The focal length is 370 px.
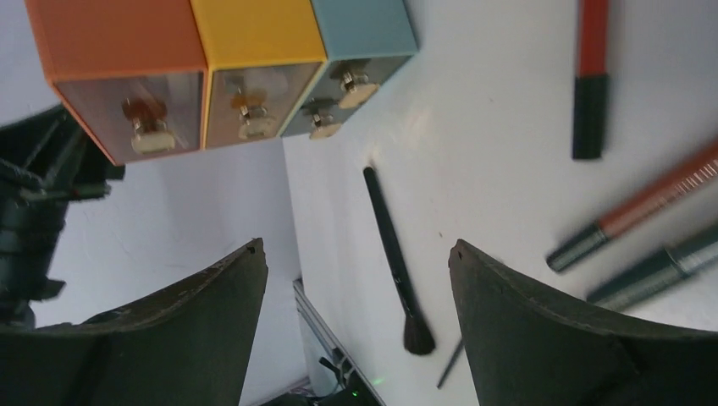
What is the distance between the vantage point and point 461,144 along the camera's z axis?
9.95 inches

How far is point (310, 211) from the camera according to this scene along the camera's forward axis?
58.4 centimetres

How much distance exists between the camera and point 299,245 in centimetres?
69.4

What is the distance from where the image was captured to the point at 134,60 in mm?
184

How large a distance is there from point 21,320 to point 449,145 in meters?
0.417

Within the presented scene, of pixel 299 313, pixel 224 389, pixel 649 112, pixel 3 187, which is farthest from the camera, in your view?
pixel 299 313

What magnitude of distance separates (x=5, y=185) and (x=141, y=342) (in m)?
0.337

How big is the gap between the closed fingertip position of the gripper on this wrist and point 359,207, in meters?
0.273

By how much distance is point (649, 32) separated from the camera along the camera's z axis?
14.4 cm

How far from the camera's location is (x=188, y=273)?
2.196 feet

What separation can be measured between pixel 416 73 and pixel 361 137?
0.112 m

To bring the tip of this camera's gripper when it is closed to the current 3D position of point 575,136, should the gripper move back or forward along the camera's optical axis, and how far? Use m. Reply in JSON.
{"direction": "forward", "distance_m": 0.023}

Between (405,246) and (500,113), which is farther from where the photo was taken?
(405,246)

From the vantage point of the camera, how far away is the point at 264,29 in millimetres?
213

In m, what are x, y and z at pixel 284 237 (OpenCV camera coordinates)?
(-0.159, 0.070, 0.746)

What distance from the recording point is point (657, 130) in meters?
0.149

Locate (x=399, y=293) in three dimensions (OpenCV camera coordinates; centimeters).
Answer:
(3.7, 9.0, 36.1)

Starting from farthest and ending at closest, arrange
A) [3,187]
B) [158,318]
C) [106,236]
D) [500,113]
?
[106,236]
[3,187]
[500,113]
[158,318]

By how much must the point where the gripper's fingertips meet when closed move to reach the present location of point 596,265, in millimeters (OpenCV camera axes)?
(122, 15, 37)

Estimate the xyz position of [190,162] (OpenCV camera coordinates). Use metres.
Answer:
(-0.288, -0.068, 0.612)

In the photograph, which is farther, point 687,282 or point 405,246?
point 405,246

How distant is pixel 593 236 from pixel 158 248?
2.142ft

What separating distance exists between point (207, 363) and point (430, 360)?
0.312 metres

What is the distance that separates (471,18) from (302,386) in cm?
89.6

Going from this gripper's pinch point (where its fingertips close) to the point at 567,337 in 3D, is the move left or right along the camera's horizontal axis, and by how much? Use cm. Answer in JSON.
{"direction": "right", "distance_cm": 3.9}

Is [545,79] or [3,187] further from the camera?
[3,187]

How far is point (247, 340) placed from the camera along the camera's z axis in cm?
12.3
